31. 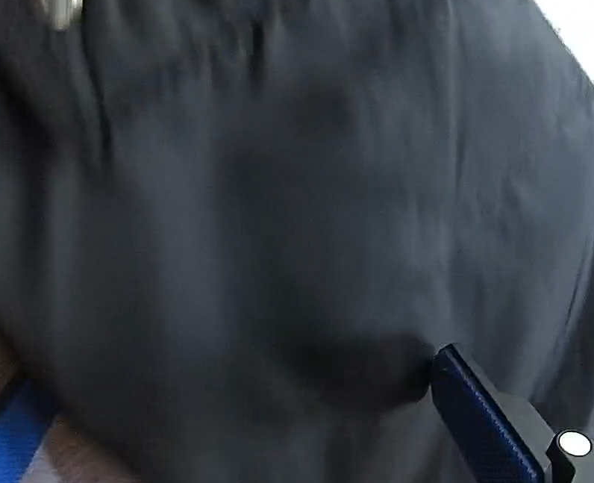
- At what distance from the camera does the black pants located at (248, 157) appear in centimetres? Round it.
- About 11 cm.
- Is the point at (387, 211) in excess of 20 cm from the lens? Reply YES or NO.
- NO.
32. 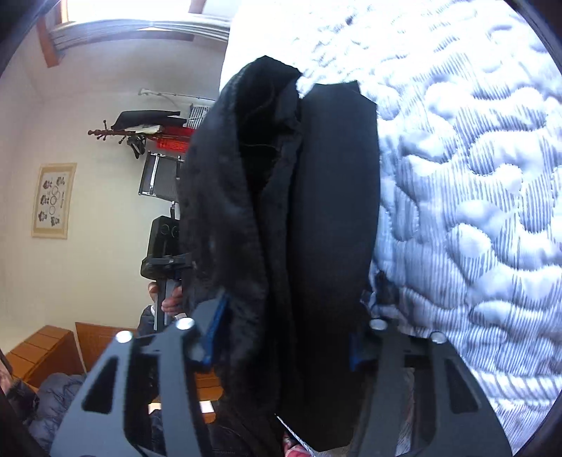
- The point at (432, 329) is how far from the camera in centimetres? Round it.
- About 8 cm.
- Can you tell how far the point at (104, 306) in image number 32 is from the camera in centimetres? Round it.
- About 173 cm.
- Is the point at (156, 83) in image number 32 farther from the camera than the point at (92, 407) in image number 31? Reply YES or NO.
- YES.
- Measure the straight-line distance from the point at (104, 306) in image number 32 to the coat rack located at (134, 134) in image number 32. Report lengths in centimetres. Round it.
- About 191 cm.
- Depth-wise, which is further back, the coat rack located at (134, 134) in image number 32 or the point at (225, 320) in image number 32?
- The coat rack located at (134, 134) in image number 32.
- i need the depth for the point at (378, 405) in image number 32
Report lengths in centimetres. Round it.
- About 4 cm.
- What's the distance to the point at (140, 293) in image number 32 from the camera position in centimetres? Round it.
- About 195 cm.
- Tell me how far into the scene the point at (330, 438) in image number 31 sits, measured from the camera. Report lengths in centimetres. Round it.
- About 11 cm.
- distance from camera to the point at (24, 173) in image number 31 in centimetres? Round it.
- About 9 cm.
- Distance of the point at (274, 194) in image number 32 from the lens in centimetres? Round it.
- About 10 cm.
